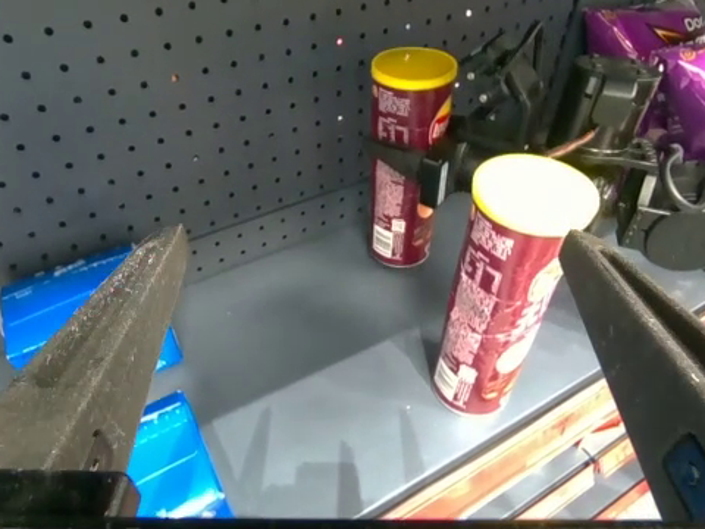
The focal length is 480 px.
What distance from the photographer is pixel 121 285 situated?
102 mm

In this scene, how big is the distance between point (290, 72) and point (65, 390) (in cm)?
40.2

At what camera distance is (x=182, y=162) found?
429mm

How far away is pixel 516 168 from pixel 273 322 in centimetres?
27.9

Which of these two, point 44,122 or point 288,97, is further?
point 288,97

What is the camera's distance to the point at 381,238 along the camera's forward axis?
1.633 ft

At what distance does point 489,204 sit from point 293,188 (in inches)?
11.39

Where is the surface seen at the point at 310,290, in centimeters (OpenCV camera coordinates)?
(-4.4, 2.8, 50.6)

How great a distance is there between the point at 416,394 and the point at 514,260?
7.32 inches

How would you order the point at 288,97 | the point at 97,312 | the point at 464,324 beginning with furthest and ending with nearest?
the point at 288,97 > the point at 464,324 > the point at 97,312

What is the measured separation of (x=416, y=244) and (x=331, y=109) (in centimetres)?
16.1

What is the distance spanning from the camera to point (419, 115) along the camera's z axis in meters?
0.388

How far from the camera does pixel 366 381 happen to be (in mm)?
423

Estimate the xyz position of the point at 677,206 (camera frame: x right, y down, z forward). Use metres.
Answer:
(0.240, -0.043, 0.358)

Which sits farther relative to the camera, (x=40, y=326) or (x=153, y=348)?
(x=40, y=326)

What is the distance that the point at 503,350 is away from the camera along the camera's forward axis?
33.2cm

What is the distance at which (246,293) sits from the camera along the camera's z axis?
1.661 feet

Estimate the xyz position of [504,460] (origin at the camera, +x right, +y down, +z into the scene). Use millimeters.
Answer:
(124, 160, 388)

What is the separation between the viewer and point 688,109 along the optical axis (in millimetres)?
509

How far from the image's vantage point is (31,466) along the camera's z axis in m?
0.064

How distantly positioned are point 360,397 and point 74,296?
9.86 inches

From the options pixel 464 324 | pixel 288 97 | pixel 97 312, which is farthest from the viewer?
pixel 288 97

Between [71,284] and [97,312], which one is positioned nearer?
[97,312]
